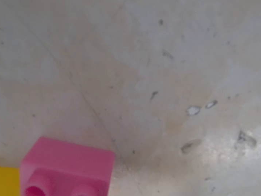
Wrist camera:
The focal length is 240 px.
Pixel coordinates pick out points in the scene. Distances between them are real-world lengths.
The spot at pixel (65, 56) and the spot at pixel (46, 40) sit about 0.7 cm from each other.
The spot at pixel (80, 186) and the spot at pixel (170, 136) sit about 3.6 cm from each other.
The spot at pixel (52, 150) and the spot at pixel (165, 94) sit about 4.4 cm from each other.
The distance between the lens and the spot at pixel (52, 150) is 8.4 cm.
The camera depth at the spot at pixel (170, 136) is 9.0 cm.
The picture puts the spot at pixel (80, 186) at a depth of 7.7 cm.
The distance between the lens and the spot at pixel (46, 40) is 8.1 cm.
